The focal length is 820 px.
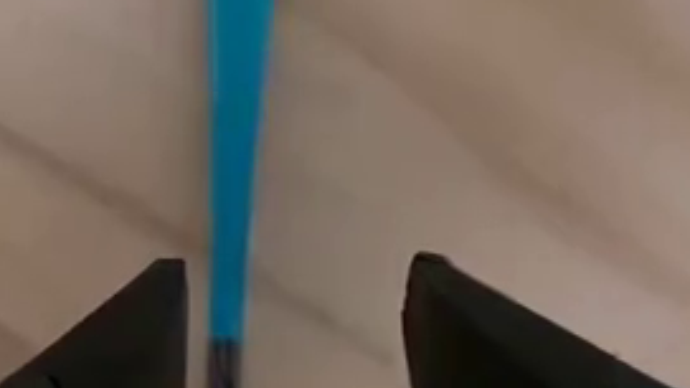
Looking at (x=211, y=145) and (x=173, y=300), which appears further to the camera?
(x=211, y=145)

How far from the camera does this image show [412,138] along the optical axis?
126 mm

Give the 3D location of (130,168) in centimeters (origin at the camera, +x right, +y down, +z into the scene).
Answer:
(-3.2, -0.4, 12.1)

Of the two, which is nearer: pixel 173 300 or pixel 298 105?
pixel 173 300

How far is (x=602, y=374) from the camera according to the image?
79 millimetres

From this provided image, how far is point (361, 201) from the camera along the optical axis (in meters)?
0.127

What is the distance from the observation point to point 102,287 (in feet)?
0.411

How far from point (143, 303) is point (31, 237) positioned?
4.4cm

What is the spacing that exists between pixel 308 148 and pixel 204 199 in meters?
0.017

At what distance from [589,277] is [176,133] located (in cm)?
6.8

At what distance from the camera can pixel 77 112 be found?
11.7cm

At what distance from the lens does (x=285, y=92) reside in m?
0.121

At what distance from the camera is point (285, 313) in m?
0.131

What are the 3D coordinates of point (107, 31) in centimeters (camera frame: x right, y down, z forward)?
(-3.4, -2.3, 11.5)

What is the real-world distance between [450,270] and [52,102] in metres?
0.061

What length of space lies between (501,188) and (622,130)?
2.0 centimetres

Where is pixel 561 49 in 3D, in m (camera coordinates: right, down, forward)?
(0.031, -0.021, 0.125)

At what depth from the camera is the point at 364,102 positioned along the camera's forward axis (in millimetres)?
123

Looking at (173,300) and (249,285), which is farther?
(249,285)

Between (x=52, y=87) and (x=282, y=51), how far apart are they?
3.4cm

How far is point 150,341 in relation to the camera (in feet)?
0.256
